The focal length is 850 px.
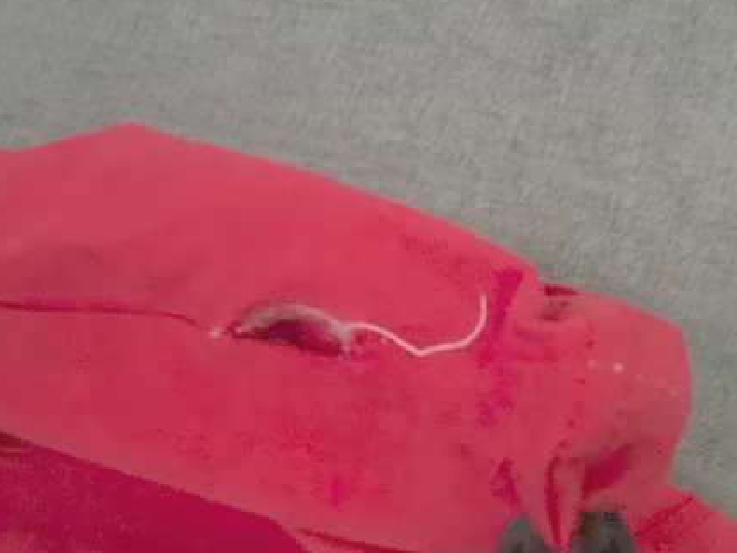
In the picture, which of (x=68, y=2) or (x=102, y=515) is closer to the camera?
(x=102, y=515)

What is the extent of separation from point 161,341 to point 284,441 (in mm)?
36

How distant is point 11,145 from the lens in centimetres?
25.9

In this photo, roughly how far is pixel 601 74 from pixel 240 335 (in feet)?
0.368

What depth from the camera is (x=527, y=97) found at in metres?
0.220

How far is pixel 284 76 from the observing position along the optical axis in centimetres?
24.3

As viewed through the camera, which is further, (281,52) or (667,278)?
(281,52)

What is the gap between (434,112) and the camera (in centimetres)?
22.5

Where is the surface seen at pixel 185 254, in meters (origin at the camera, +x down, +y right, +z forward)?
(-0.004, -0.036, 0.188)

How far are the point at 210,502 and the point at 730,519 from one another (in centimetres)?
10.9

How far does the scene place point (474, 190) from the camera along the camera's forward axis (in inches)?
8.35

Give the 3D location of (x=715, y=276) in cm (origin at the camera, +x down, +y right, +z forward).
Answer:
(-0.1, 7.9, 18.6)

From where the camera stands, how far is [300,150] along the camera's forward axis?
9.09 inches

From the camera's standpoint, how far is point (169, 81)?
0.830 feet

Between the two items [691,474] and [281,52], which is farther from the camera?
[281,52]

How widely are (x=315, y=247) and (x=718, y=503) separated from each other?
0.099m

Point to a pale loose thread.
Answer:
[424, 345]

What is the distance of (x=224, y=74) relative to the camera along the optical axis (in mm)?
249
